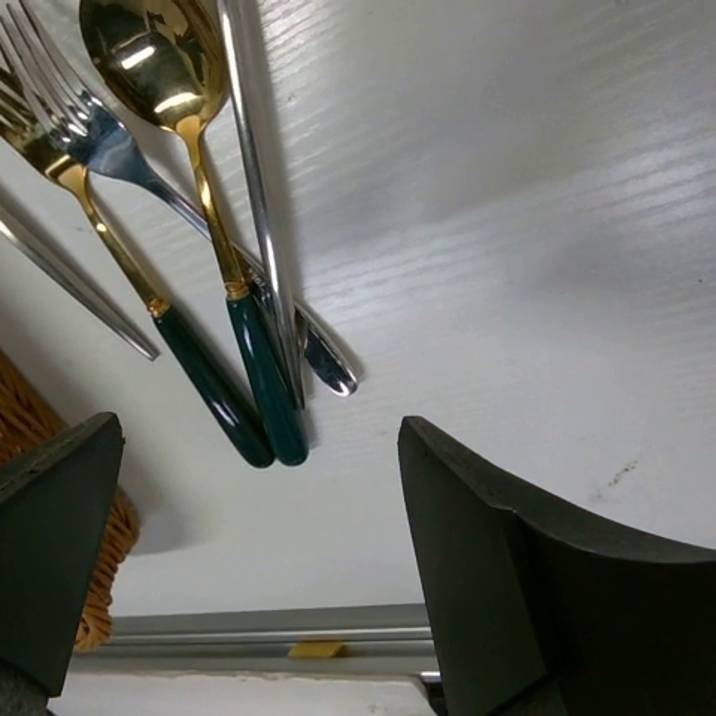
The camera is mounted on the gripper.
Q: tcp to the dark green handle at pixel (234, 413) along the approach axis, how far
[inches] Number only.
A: 2.2
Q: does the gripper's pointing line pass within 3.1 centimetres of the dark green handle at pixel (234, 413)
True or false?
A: false
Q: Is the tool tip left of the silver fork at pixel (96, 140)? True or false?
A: false
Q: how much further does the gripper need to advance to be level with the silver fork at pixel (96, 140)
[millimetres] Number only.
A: 89
